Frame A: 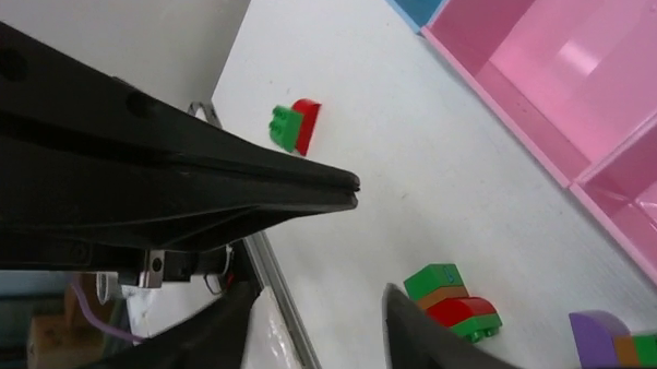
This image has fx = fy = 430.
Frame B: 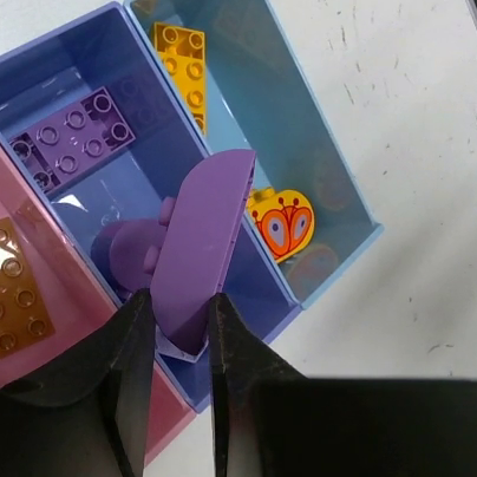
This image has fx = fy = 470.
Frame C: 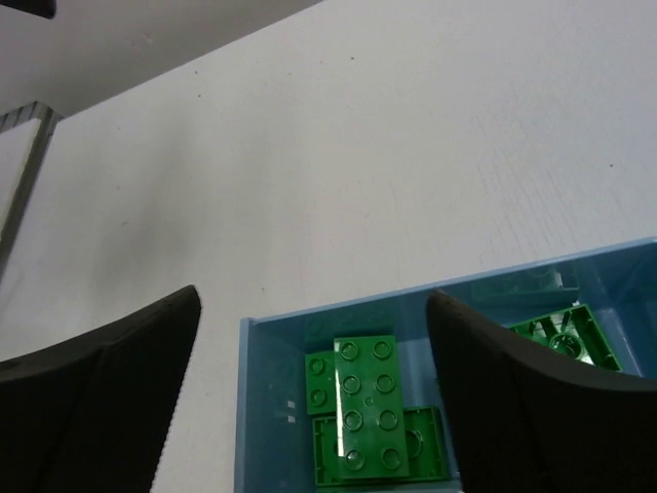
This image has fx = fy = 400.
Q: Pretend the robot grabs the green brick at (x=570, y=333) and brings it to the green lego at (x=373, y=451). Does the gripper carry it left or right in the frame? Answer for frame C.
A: left
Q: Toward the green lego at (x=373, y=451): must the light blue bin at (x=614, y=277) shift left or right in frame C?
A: left
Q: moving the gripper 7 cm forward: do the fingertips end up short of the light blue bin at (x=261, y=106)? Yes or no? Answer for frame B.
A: Yes
